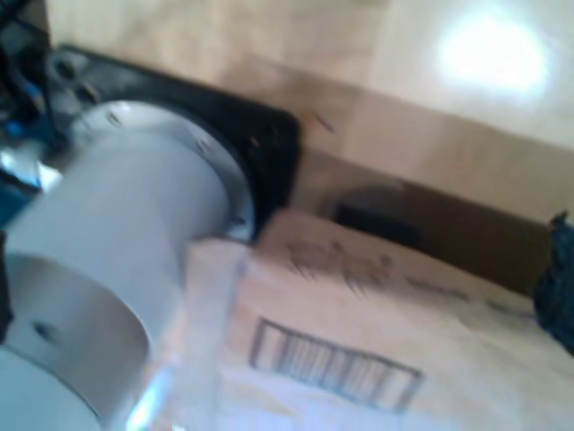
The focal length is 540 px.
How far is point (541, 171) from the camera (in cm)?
27.5
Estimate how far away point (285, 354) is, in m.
0.251
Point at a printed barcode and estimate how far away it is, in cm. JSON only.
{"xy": [371, 381], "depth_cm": 24.7}
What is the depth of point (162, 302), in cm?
25.5
